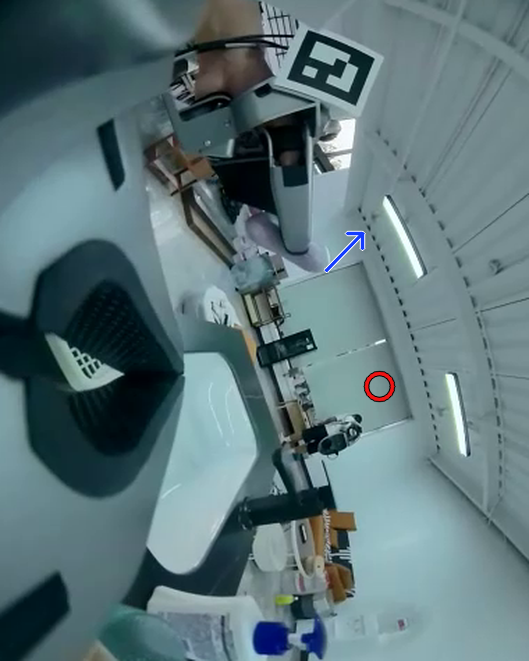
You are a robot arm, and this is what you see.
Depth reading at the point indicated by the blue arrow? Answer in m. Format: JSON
{"answer_m": 3.93}

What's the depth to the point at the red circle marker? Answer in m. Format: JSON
{"answer_m": 3.46}

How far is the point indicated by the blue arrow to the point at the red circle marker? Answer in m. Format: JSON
{"answer_m": 3.06}

